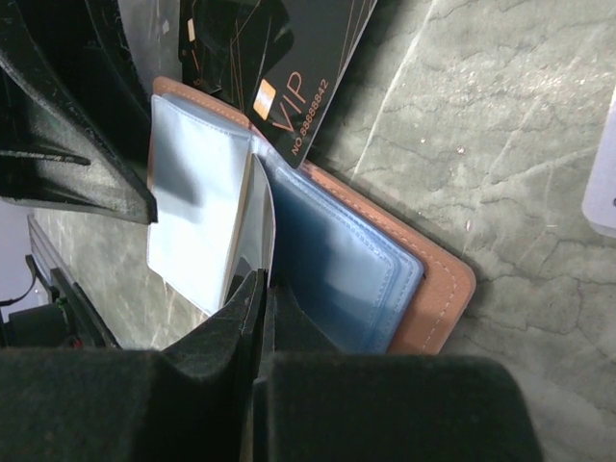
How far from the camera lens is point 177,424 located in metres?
0.041

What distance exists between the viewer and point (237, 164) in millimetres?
156

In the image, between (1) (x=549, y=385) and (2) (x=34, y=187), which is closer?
(1) (x=549, y=385)

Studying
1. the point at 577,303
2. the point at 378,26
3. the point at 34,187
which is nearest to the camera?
the point at 577,303

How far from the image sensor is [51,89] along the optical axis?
160mm

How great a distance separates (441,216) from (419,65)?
3.8 centimetres

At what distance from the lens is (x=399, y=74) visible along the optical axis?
0.109m

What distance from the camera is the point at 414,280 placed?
0.357ft

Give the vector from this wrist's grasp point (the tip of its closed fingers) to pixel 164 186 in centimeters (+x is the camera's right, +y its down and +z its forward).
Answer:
(-5.4, -3.9, 4.6)

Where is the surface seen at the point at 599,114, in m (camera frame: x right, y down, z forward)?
(0.054, -0.022, 0.080)

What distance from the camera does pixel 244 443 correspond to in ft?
0.215

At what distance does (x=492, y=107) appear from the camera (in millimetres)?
94

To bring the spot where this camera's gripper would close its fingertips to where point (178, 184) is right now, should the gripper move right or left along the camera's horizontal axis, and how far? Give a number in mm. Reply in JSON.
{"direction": "left", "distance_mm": 45}

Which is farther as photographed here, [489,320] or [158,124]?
[158,124]

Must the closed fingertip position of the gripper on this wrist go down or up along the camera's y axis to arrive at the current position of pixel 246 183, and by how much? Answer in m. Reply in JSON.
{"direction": "up", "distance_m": 0.036}

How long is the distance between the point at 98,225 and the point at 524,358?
1.136ft

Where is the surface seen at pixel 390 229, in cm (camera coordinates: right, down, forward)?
(2.2, 0.0, 11.5)

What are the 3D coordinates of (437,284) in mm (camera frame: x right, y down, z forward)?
(32, 13, 107)

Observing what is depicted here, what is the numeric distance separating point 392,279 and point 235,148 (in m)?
0.078

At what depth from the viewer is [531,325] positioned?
0.095m

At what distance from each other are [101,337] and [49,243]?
0.771ft

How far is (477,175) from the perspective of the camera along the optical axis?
99 mm

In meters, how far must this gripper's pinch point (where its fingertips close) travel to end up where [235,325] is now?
0.056

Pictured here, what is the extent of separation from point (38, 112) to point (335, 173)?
13.3 centimetres

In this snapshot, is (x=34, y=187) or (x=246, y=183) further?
(x=34, y=187)

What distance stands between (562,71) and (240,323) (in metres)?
0.084

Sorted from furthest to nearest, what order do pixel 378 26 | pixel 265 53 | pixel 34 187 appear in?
1. pixel 34 187
2. pixel 265 53
3. pixel 378 26
